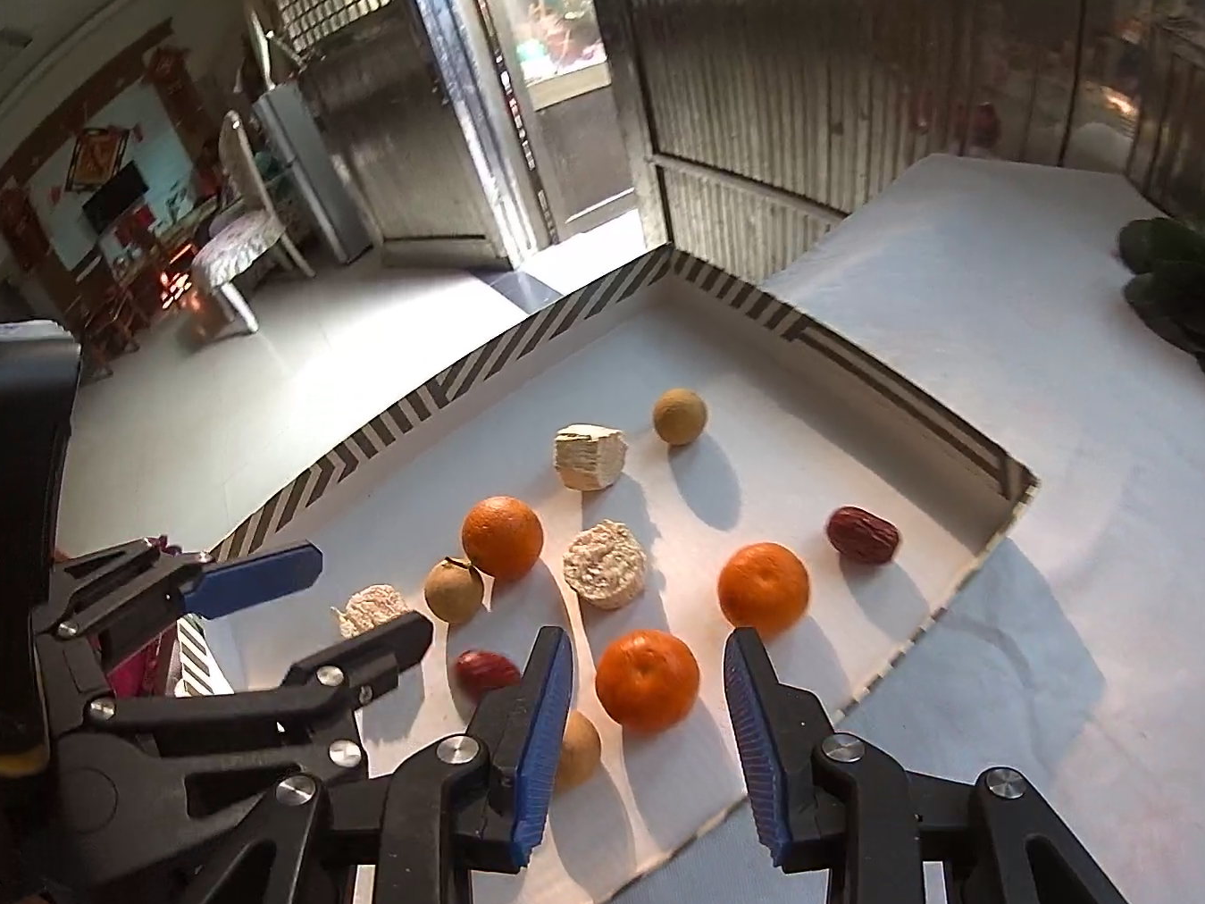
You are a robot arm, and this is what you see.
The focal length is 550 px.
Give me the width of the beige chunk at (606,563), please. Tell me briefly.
2.8 centimeters or so.
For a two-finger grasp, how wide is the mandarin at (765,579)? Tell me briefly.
About 3.1 centimeters, judging by the image.
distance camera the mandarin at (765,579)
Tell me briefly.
About 17.4 centimeters from the camera.
